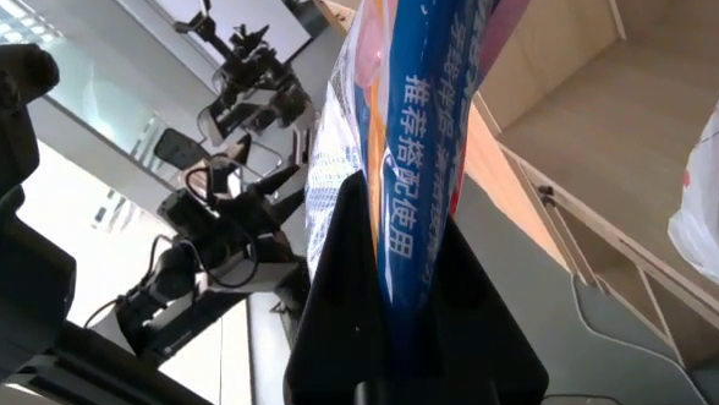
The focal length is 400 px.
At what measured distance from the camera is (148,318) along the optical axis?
59.0cm

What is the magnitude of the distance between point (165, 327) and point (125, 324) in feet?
0.192

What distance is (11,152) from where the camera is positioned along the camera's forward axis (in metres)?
0.211

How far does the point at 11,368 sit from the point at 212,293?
0.367 m

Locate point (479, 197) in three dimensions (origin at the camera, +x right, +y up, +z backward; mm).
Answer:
(491, 21, -1641)

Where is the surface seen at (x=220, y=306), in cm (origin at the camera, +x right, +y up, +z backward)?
(-22.4, -16.5, -60.9)

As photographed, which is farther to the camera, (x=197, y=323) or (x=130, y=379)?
(x=197, y=323)

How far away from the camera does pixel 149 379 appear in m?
0.312

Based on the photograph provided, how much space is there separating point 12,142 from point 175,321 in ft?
1.487

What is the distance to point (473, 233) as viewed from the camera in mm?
1554

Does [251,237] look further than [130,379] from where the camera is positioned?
Yes

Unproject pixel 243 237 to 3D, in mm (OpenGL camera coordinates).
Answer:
(-183, -55, -600)

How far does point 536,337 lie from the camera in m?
1.169

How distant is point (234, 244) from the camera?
59.5 centimetres

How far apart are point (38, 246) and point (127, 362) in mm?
118

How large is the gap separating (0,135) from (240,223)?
41.0cm

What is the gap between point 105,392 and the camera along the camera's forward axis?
0.287m

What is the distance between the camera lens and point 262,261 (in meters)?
0.611

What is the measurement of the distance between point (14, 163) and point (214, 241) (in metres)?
0.381

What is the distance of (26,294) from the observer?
0.233 m
